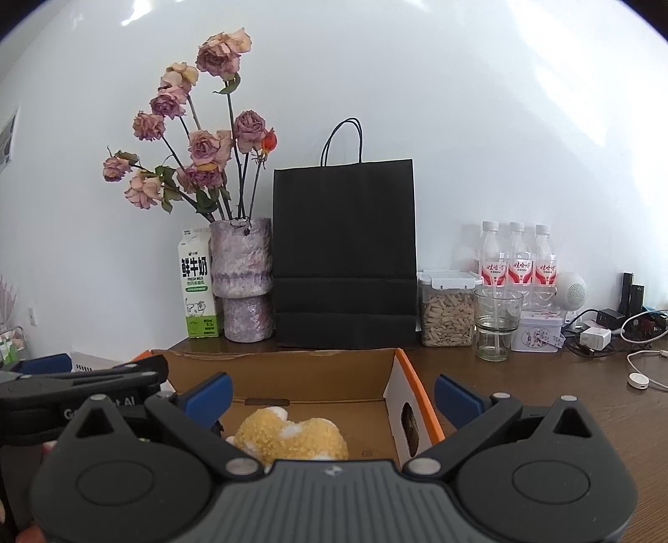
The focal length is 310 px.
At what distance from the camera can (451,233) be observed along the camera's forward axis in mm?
586

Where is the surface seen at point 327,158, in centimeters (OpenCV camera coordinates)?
(-1.6, -28.7, 57.6)

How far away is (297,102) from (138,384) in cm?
64.4

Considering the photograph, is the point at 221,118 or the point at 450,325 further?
the point at 221,118

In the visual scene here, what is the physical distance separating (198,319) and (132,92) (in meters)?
0.73

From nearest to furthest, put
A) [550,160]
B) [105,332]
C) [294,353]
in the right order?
[294,353] < [550,160] < [105,332]

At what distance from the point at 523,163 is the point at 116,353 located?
125.4cm

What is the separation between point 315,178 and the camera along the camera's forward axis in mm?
518

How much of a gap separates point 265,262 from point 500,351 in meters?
0.45

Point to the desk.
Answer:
(584, 400)

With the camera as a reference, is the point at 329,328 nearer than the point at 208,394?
No

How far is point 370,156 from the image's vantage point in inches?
22.60

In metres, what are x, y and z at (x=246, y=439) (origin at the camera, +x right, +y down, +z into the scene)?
(-0.075, 0.116, 0.238)

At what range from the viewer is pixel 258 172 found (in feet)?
1.99

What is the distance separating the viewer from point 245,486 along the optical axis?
4.8 centimetres

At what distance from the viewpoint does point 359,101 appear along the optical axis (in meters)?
0.55

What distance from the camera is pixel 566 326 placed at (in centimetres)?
51.3

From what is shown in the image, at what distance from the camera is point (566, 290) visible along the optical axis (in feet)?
1.65
